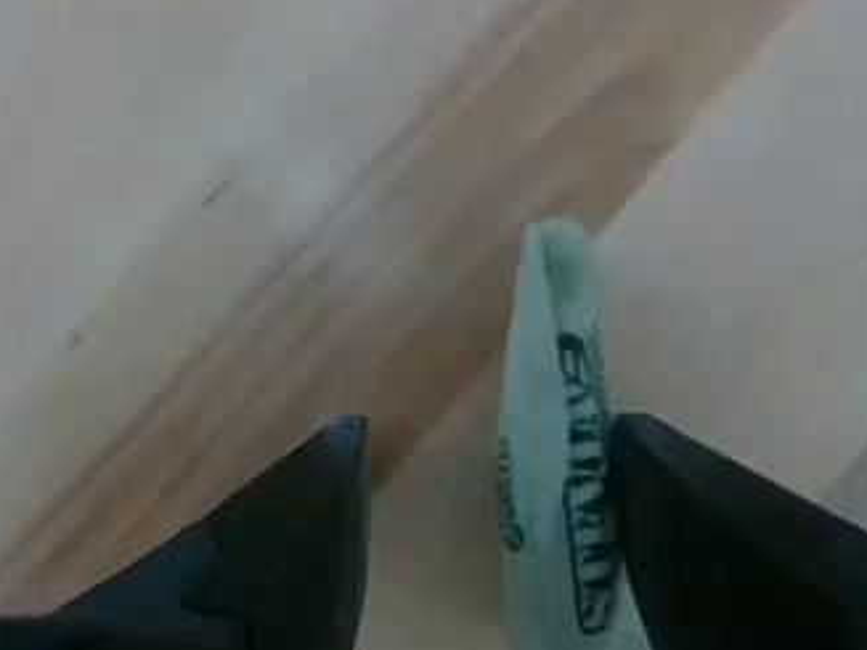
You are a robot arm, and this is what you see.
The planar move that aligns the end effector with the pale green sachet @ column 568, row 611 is 7 millimetres right and 12 millimetres down.
